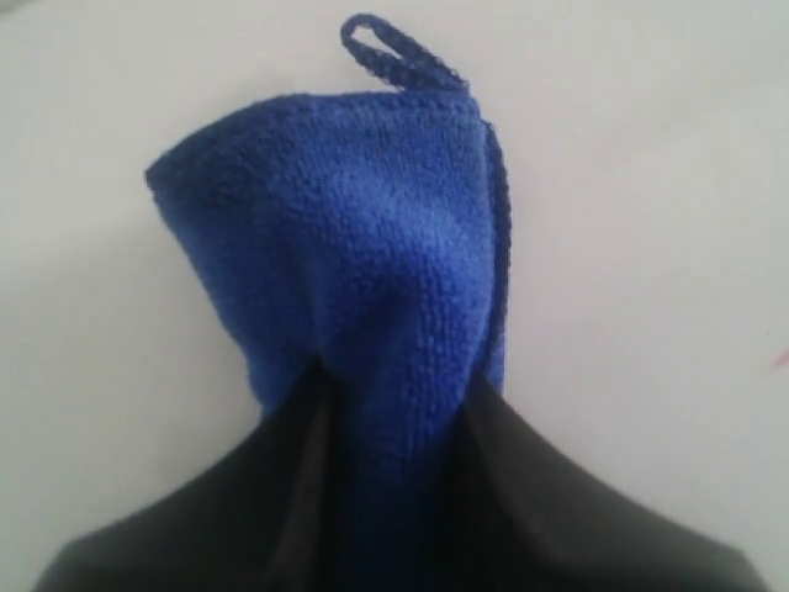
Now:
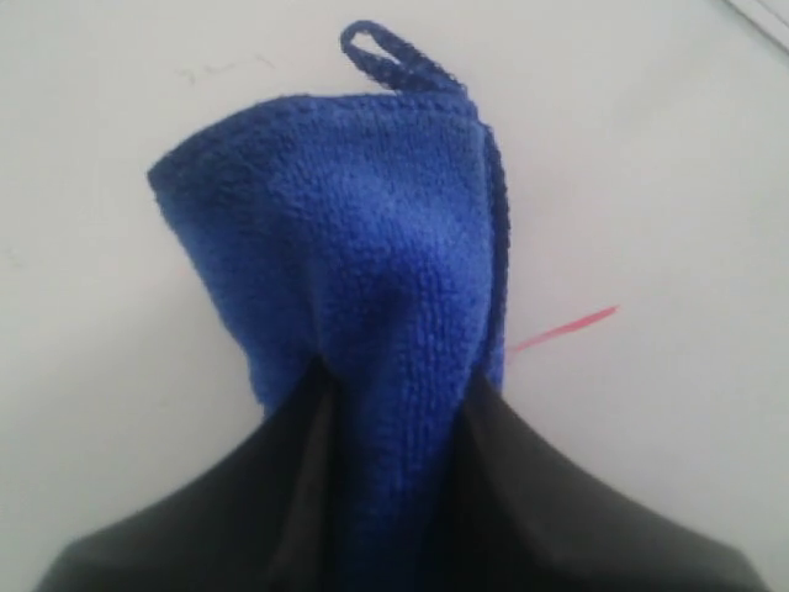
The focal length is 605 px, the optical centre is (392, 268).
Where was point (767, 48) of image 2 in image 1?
out of view
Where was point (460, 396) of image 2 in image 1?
on the gripper
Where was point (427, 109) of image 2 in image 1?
moved
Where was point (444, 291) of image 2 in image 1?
moved
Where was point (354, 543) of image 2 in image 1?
moved
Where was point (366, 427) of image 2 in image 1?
moved
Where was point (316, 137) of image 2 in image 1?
moved
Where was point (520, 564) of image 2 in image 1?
on the gripper
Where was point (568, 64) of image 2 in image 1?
out of view
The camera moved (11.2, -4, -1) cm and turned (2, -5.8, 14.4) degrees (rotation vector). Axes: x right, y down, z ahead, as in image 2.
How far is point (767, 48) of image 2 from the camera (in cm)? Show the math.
Match in image 1: out of view, so can't triangulate
Depth by eye ≈ 15.8 cm
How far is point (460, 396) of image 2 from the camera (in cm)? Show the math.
Match in image 1: it moves with the camera, so can't triangulate
Depth by eye ≈ 10.0 cm
